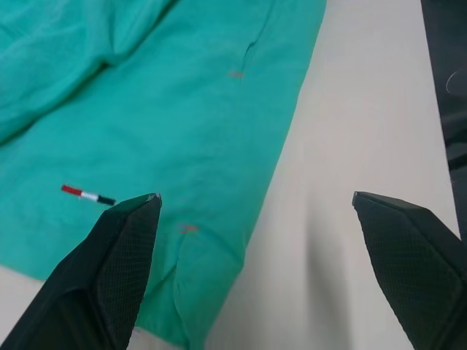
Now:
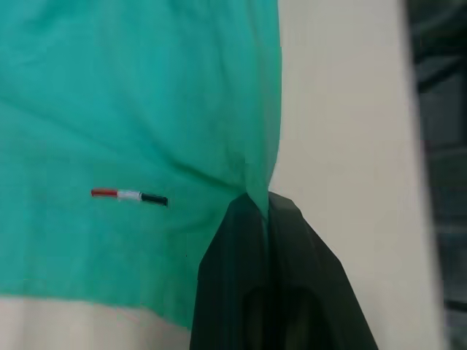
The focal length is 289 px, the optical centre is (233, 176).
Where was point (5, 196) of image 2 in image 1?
[53, 239]
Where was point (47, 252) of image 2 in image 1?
hidden
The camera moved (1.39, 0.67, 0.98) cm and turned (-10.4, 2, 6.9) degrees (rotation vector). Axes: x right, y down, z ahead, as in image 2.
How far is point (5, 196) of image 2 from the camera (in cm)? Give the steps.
Match in image 1: (53, 239)
Lens distortion: small
Corrected for the turn = (53, 239) rotated by (10.4, -2, -6.9) degrees = (50, 208)
Disparity in x = 50 - 5 = 45 px
Pixels from centre = 50 - 233 = -183 px
Depth = (focal length · move right - pixels from centre · move ahead) / disparity = (289 · 1.39 - (-183) · 0.98) / 45 = (401.71 - (-179.34)) / 45 = 581.05 / 45 = 12.9 cm
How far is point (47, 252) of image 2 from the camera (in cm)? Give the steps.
Match in image 1: hidden, so can't triangulate
Depth by eye ≈ 12.1 cm
